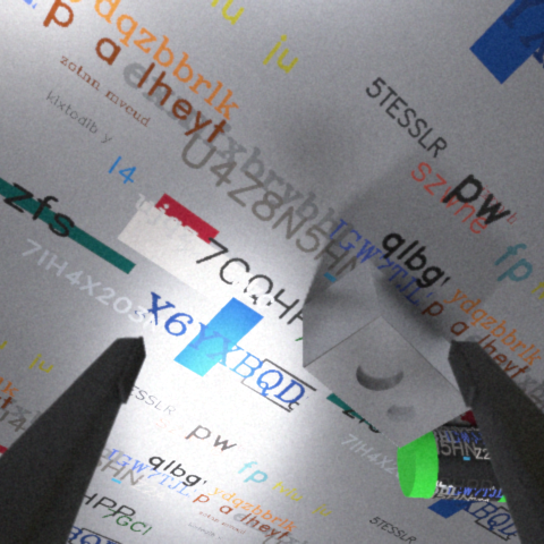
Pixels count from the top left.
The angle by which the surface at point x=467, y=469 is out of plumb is 48°.
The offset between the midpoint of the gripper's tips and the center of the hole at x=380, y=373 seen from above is 4 in.
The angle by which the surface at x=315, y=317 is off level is 90°.
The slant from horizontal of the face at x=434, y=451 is 66°.
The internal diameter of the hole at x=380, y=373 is 1 in.
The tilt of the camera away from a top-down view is 32°.
